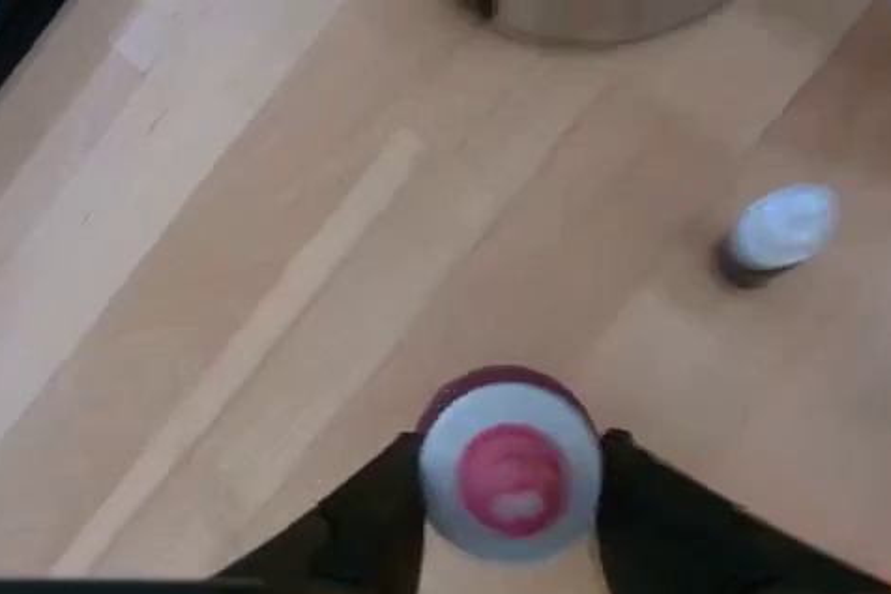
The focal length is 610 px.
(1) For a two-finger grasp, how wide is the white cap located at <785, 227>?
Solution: Approximately 1.8 centimetres.
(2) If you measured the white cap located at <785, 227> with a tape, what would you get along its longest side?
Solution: That's around 2.7 centimetres.
